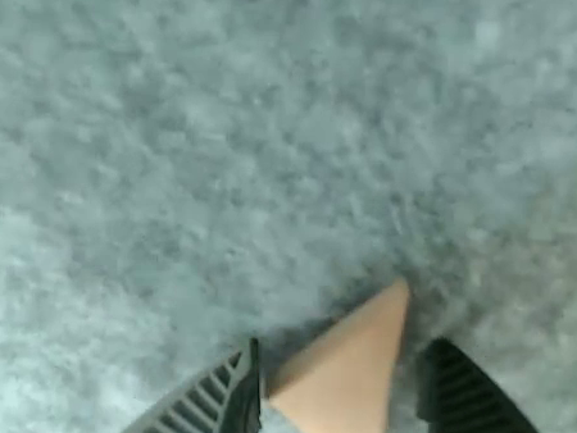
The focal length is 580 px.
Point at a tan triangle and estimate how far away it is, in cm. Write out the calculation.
Pixel: (345, 381)
Edge pixels: (281, 367), (390, 386)
Apparent span = sqrt((390 - 281)**2 + (386 - 367)**2) = 111 px
Physical span ~ 2.1 cm
Distance = focal length * physical span / apparent span = 580 * 2.1 / 111 = 11.0 cm
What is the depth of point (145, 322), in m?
0.108
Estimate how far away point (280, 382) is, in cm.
11.0
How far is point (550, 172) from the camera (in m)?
0.097
